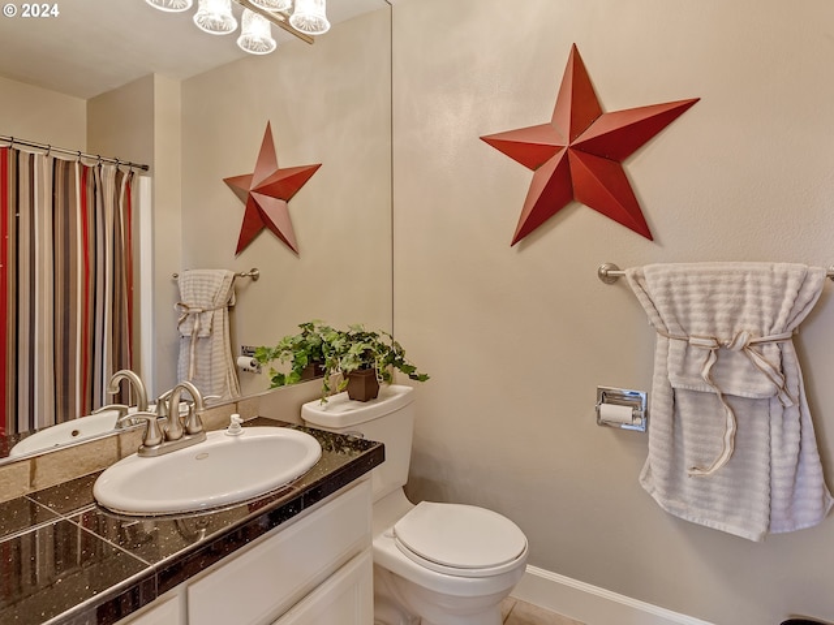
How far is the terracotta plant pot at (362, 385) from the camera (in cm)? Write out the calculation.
Edge pixels: (362, 369), (362, 402)
Physical size ~ 12.2 cm
Apparent size = 402 - 369 = 33 px
Focal length ~ 450 px
Depth = focal length * physical size / apparent size = 450 * 12.2 / 33 = 166.4 cm
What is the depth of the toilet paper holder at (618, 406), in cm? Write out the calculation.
Edge pixels: (595, 409), (647, 409)
Physical size ~ 18.3 cm
Apparent size = 647 - 595 = 52 px
Depth = focal length * physical size / apparent size = 450 * 18.3 / 52 = 158.4 cm
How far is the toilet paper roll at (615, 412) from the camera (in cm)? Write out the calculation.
Edge pixels: (598, 412), (633, 415)
Physical size ~ 12.0 cm
Apparent size = sqrt((633 - 598)**2 + (415 - 412)**2) = 35 px
Depth = focal length * physical size / apparent size = 450 * 12.0 / 35 = 154.3 cm
